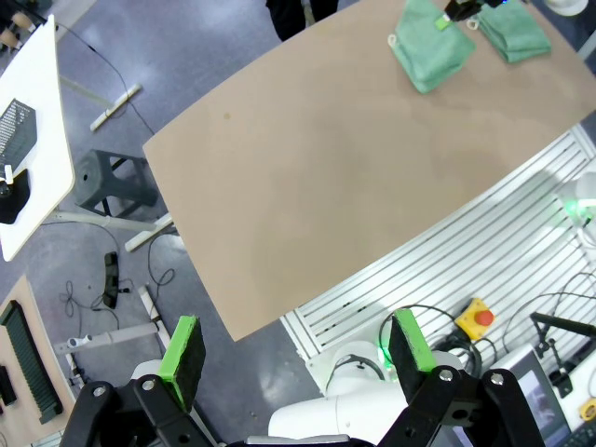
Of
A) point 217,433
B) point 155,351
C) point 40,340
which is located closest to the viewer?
point 40,340

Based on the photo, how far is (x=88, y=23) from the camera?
2315 mm

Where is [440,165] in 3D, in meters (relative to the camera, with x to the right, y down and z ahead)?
(0.312, -0.140, 0.688)

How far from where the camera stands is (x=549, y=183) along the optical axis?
73.6 centimetres

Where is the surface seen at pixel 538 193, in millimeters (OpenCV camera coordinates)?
(648, -97, 743)

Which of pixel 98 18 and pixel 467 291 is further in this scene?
pixel 98 18

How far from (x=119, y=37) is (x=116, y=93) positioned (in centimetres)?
58.3

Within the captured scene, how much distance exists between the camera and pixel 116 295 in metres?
1.897

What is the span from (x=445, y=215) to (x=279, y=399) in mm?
1401

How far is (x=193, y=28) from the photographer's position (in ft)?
6.481

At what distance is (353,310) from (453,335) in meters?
0.270

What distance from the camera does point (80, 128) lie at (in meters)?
2.151

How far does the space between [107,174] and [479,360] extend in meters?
1.785

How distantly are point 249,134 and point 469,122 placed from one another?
52.8 centimetres

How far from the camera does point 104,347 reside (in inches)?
75.26

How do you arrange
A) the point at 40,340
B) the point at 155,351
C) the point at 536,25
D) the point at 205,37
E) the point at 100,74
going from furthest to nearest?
the point at 100,74 → the point at 205,37 → the point at 155,351 → the point at 40,340 → the point at 536,25

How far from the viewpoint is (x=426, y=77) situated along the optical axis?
0.648 meters

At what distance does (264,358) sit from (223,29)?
79.40 inches

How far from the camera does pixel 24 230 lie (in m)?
1.011

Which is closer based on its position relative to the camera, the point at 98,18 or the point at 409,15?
the point at 409,15

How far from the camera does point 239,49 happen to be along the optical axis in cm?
185.5

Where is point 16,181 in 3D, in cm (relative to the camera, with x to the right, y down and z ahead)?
(-111.9, -19.2, 100.3)
